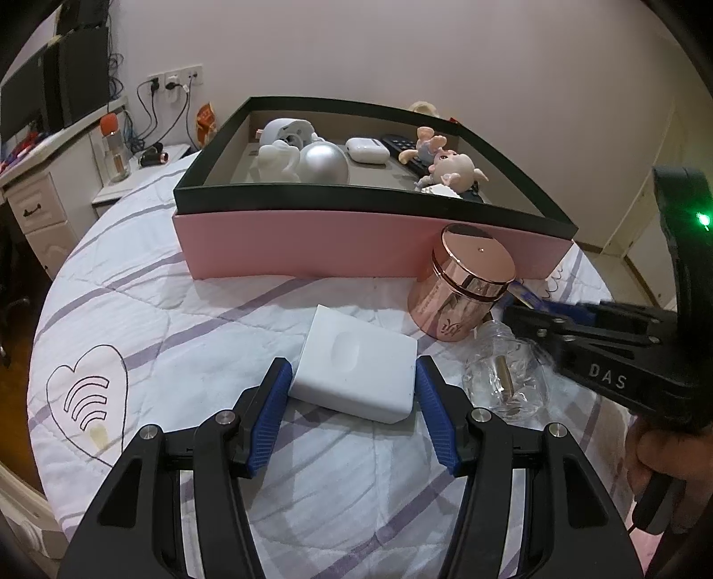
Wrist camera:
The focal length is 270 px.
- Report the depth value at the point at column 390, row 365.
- 0.111 m
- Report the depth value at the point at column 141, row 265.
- 0.139 m
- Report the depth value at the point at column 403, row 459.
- 0.101 m
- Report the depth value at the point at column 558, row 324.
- 0.111 m
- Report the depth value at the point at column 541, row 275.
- 0.198 m
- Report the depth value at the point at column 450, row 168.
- 0.206 m
